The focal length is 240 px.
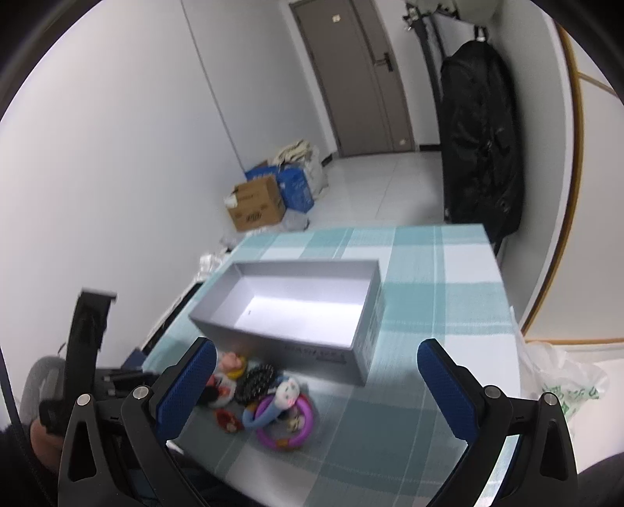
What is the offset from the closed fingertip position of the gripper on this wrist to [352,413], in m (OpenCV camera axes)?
(0.027, 0.078, 0.038)

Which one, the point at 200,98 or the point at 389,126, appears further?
the point at 389,126

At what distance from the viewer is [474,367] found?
0.524 ft

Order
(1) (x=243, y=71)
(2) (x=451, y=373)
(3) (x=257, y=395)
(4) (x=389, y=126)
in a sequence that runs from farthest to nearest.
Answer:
(4) (x=389, y=126), (1) (x=243, y=71), (3) (x=257, y=395), (2) (x=451, y=373)

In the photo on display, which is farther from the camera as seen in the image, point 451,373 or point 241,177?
point 241,177

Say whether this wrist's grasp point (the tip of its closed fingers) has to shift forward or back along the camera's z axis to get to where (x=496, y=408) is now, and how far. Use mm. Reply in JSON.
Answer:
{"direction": "back", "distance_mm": 80}

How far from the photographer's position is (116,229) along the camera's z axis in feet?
2.361

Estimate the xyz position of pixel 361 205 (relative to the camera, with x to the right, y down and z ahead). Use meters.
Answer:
(0.265, -0.392, 1.411)

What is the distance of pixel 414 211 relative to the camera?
119.2 cm

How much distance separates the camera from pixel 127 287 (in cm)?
78.1

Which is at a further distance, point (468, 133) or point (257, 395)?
point (468, 133)

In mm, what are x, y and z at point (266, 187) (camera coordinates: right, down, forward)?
(-251, -404, 1113)

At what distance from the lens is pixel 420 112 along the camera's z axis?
1.788 metres

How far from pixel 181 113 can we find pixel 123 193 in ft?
1.683

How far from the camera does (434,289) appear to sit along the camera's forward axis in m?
0.243

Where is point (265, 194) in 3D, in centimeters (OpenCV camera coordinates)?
(-25.7, -37.4, 112.9)

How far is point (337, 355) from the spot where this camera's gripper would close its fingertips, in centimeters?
4.0

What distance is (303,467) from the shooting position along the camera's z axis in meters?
0.138

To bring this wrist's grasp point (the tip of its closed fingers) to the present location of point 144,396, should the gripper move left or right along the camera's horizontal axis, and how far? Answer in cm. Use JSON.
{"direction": "left", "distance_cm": 5.8}

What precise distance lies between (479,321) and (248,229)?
1.205 meters

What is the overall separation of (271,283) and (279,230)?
932mm

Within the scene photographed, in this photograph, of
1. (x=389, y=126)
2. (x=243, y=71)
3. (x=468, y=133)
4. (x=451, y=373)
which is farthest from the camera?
(x=389, y=126)

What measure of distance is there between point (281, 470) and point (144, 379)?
16.6 centimetres

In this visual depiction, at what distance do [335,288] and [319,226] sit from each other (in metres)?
1.124

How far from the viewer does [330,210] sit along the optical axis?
58.10 inches

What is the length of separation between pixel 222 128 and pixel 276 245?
3.823 feet

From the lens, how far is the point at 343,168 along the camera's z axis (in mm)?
2135
